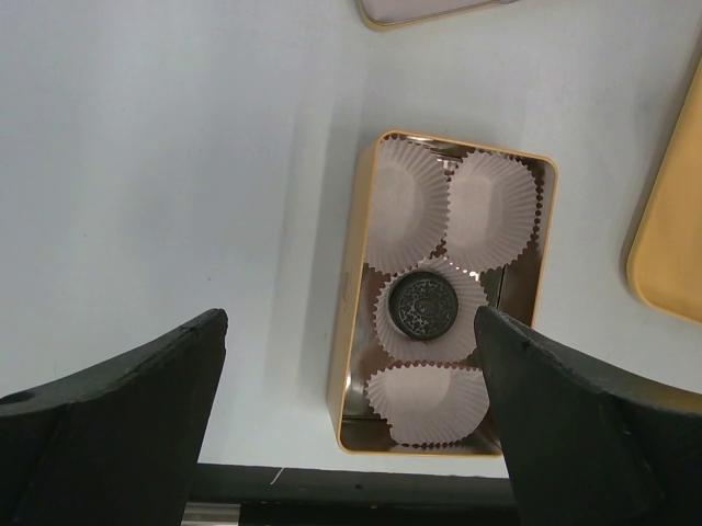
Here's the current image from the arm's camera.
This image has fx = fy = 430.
From where the picture was taken, the spot at pixel (514, 432) is about 114 mm away.
Between the spot at pixel (19, 166) and the spot at pixel (595, 76), the one more in the foreground is the spot at pixel (19, 166).
Comparing how far the spot at pixel (37, 45) and the spot at pixel (491, 23) are from the camera, the nearer is the spot at pixel (37, 45).
The distance between the camera and the spot at pixel (387, 274) comes out to 269 mm.
The spot at pixel (19, 166) and the spot at pixel (514, 432) sit about 292 mm from each other.
The spot at pixel (347, 414) is at a depth of 275 mm.
